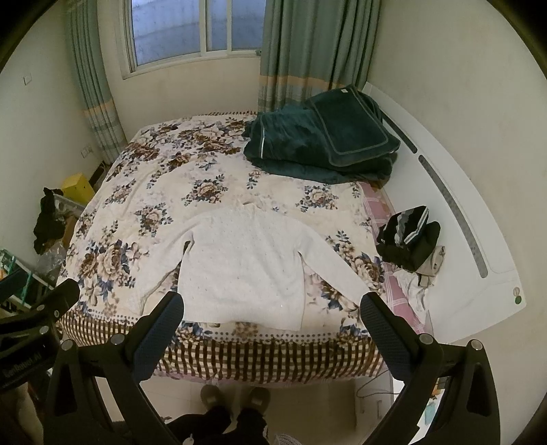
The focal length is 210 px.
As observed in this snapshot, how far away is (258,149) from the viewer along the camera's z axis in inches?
42.97

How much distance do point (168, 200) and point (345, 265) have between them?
893 mm

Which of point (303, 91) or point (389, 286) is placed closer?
point (389, 286)

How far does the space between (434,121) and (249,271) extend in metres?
1.170

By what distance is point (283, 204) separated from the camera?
1.007 m

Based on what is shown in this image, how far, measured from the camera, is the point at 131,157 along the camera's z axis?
1169mm

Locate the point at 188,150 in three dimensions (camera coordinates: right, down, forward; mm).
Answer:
(-535, -501, 1196)

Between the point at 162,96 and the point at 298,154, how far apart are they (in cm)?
151.2

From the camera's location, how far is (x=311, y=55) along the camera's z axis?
1259mm

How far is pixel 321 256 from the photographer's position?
0.844m

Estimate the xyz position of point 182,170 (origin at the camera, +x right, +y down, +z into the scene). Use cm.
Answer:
(-52.1, -33.7, 109.1)

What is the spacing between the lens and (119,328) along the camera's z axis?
578mm

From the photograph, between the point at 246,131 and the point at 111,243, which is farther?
the point at 246,131

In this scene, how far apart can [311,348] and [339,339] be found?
0.112 metres

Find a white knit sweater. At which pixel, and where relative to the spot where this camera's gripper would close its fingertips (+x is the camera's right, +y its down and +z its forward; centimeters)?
(242, 263), offset (-11.7, 9.4, 66.6)

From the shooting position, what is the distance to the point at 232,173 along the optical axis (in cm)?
111.1

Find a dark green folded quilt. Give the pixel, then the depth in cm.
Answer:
[318,140], 105.7 cm

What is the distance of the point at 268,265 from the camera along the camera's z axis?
79.8 cm

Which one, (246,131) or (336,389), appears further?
(246,131)

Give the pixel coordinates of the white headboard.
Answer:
[471,219]

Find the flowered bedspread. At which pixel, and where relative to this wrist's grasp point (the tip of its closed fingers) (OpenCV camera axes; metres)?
(143,205), offset (-0.667, -0.161, 0.803)
